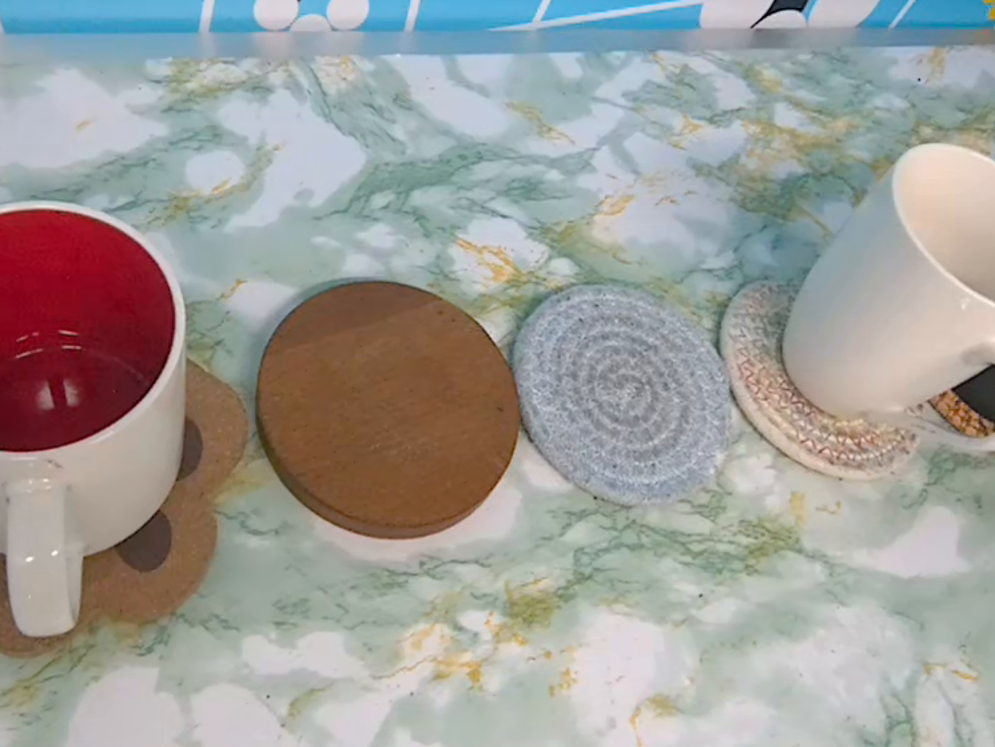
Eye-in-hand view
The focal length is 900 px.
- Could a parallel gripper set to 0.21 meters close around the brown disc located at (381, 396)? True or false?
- True.
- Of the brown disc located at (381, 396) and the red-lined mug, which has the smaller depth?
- The red-lined mug.
